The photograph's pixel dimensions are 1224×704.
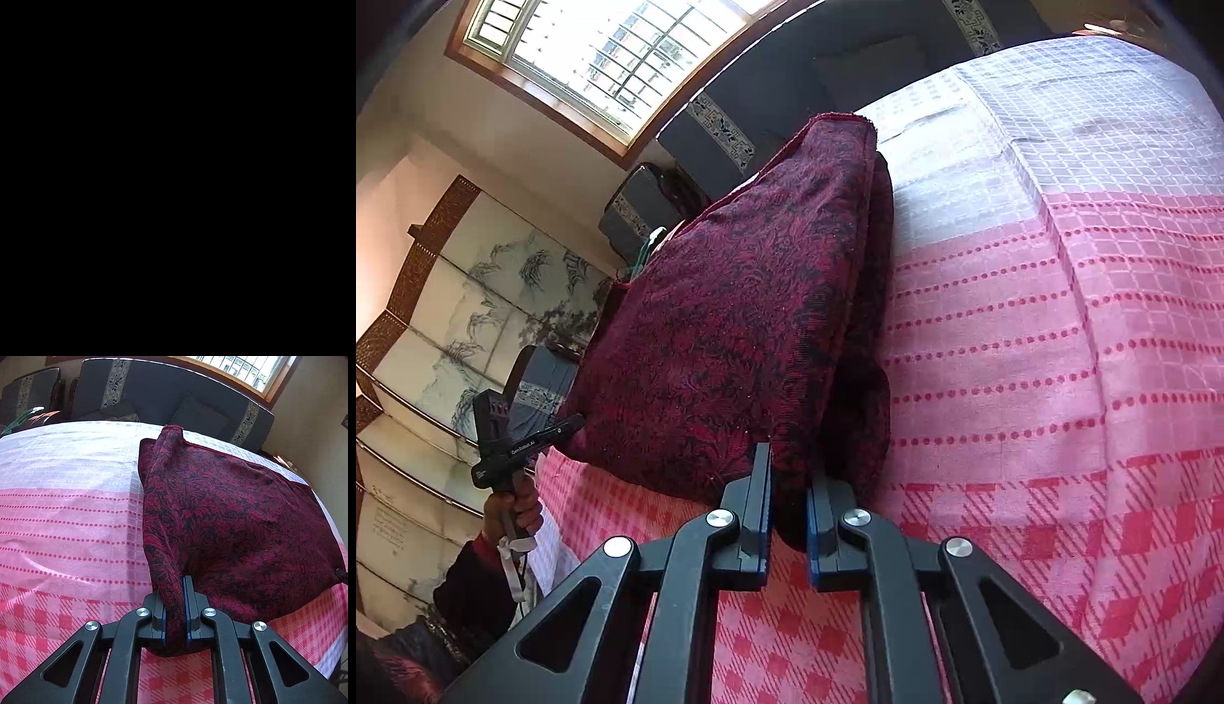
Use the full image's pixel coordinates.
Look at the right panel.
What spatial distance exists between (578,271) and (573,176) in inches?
25.36

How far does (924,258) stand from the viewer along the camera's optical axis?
17.2 centimetres

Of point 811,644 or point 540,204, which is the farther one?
point 540,204

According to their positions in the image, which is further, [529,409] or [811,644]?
[529,409]

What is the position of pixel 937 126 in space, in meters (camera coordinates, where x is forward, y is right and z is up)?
(0.221, 0.134, 0.220)

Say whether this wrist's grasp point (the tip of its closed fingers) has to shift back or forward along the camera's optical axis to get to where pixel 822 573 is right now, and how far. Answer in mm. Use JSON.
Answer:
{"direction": "back", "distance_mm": 65}

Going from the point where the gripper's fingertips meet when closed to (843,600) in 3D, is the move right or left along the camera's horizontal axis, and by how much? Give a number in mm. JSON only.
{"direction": "right", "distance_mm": 22}

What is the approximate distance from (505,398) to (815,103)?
6.385 ft

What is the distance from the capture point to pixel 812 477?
0.098m

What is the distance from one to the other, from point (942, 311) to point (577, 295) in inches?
89.78

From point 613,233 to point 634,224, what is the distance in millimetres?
200

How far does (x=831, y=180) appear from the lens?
0.156 metres

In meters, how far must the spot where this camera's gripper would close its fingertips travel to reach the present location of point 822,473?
0.031

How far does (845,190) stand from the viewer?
0.462 feet

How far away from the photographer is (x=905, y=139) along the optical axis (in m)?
0.244

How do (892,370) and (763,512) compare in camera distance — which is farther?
(892,370)

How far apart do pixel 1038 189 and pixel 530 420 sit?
1.909 m

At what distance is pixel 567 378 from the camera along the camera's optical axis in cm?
147.6

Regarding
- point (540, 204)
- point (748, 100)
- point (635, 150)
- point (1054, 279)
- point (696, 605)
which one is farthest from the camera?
point (540, 204)

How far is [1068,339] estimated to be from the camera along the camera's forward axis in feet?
0.329

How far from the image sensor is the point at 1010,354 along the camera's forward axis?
118mm

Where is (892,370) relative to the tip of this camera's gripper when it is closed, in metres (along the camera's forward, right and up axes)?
(0.028, 0.049, 0.036)

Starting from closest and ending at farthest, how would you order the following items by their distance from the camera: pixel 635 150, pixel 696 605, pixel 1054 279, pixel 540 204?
pixel 696 605, pixel 1054 279, pixel 635 150, pixel 540 204

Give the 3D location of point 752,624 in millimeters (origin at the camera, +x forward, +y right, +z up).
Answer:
(138, -19, -134)

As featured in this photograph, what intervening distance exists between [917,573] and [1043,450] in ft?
0.235

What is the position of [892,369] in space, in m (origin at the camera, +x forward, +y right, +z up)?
(0.156, 0.050, 0.000)

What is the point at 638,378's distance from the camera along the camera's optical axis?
9.57 inches
